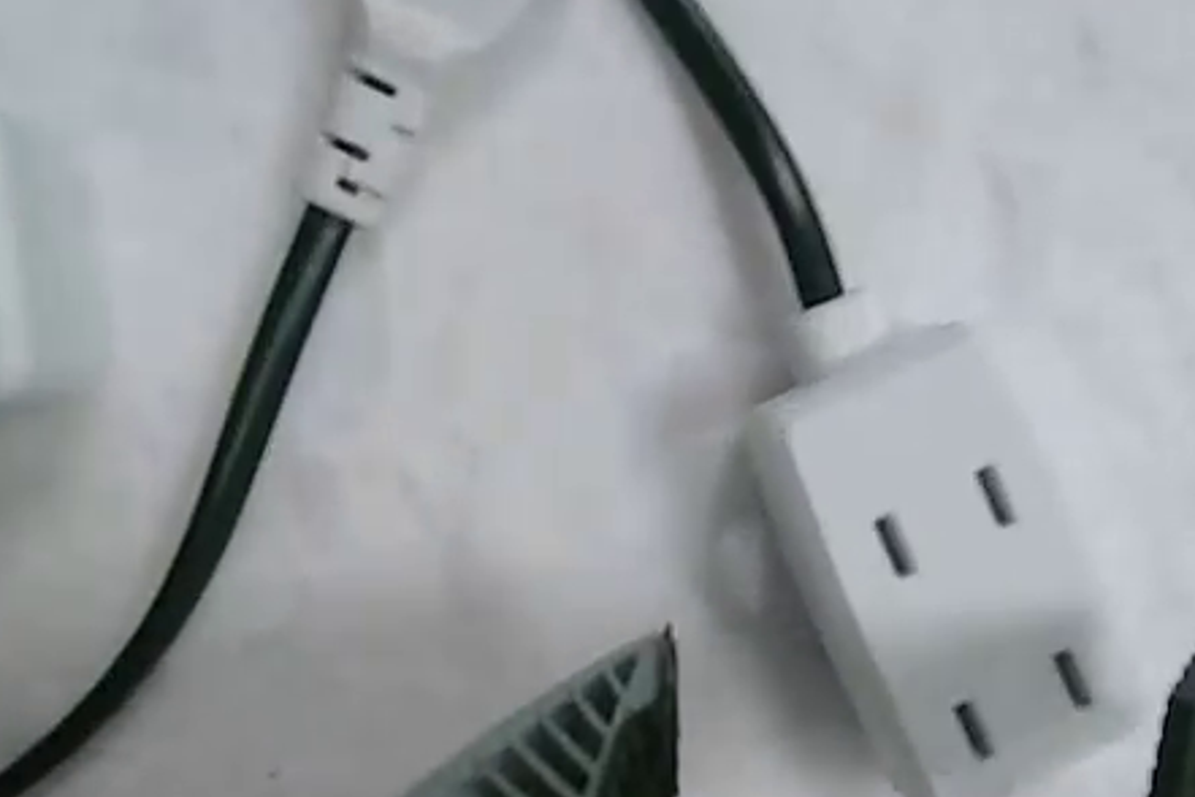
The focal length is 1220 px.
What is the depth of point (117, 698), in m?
0.133
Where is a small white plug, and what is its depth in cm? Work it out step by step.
Pixel: (911, 497)
Edges: (844, 361), (1039, 776)
Apparent size = √((1039 − 844)² + (776 − 361)²) = 459 px
Real size ≈ 4.8 cm
Distance = focal length × real size / apparent size = 1220 × 4.8 / 459 = 12.8 cm
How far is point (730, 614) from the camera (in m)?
0.144
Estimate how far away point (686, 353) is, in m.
0.142
